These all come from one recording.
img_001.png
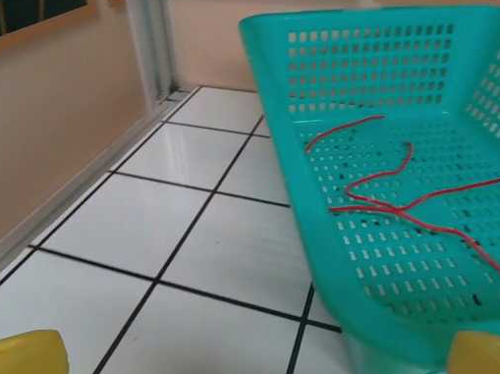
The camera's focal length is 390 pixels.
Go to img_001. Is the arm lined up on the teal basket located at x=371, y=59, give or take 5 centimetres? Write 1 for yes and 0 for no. 0
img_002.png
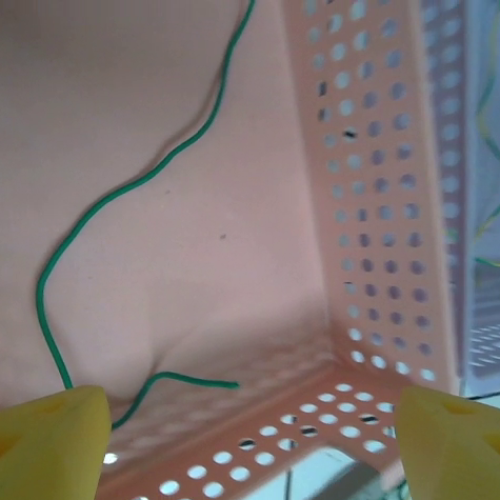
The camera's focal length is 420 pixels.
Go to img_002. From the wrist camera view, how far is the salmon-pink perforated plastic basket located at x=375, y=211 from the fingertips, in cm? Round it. 16 centimetres
